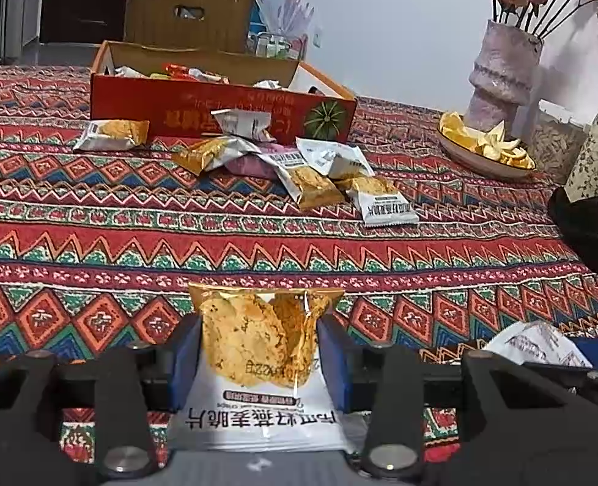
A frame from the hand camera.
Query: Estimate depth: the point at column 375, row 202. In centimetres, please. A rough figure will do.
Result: Estimated at 43 centimetres.
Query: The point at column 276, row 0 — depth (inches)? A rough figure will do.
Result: About 101 inches from the camera.
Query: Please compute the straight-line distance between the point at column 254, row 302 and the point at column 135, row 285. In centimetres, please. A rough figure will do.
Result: Close to 17 centimetres.
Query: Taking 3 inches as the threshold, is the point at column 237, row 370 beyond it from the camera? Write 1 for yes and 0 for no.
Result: 1
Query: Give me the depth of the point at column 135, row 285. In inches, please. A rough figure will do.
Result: Looks like 11 inches.
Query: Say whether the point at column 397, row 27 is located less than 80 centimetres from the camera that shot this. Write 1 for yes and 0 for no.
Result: 0
